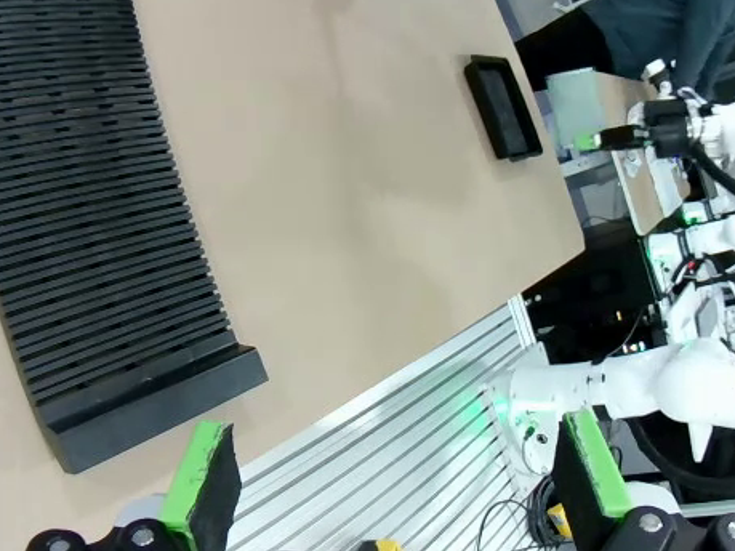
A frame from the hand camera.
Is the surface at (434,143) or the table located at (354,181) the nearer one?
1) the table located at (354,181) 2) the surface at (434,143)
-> 1
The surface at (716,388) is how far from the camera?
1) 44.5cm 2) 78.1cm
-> 2
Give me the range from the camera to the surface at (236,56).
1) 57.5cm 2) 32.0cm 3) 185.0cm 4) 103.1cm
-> 1
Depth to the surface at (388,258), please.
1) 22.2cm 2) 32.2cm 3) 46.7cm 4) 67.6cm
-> 4
